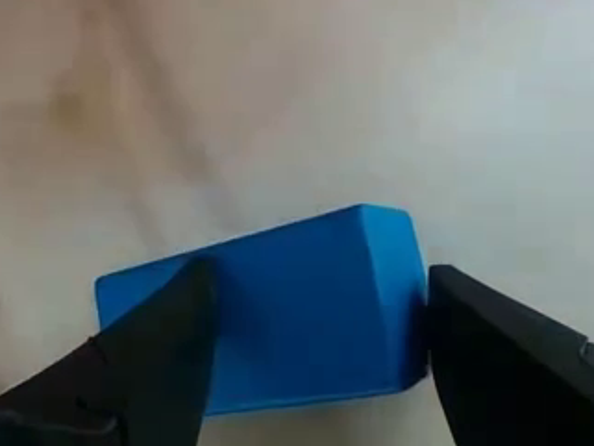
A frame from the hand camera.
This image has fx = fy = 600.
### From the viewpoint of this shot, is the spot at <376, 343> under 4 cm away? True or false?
False

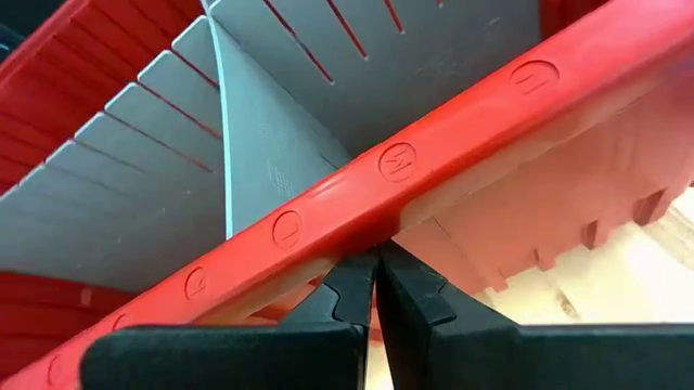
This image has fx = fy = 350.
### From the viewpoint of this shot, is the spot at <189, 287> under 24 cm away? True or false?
True

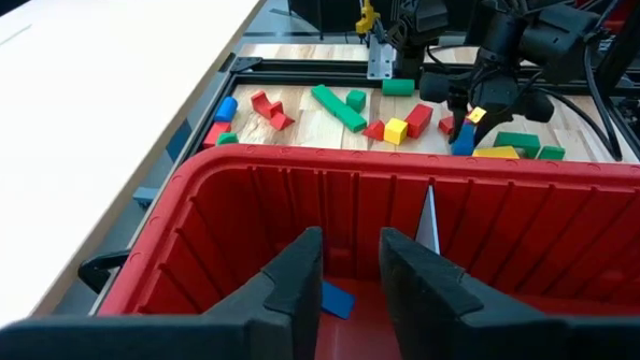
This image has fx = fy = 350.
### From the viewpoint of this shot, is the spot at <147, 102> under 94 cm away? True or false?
True

